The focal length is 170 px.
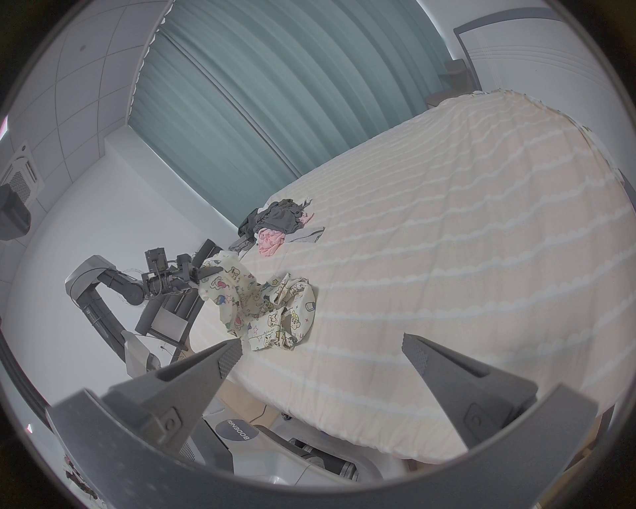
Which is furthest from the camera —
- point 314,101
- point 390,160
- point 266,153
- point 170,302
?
point 170,302

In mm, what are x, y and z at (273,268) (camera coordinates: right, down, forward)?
(-185, 58, 699)

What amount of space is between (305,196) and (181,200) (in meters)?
2.240

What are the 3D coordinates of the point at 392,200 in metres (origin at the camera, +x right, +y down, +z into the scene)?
(0.231, -0.166, 0.492)

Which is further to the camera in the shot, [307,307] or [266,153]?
[266,153]

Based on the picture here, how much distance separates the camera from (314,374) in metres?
0.310

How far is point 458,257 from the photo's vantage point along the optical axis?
26.7 centimetres

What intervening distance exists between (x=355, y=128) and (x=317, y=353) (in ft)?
5.220

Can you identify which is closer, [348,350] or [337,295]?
[348,350]

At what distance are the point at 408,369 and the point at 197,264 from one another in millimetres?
2679

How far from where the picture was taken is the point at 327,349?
0.332m

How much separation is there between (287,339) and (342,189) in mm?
661

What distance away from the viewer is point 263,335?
440 mm

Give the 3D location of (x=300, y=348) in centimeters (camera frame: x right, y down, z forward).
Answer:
(-4.0, 21.8, 36.7)

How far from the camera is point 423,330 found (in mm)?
242

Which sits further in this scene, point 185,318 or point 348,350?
point 185,318

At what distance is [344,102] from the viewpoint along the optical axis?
1.086 m

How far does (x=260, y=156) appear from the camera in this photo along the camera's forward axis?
1.637 m

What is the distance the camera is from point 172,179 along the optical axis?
195.1 cm

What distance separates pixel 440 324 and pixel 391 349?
9.0 centimetres

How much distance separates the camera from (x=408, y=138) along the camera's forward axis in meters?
0.679

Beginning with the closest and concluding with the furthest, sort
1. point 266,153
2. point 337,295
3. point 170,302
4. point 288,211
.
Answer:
point 337,295 → point 288,211 → point 266,153 → point 170,302

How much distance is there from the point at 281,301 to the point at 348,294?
0.646 feet
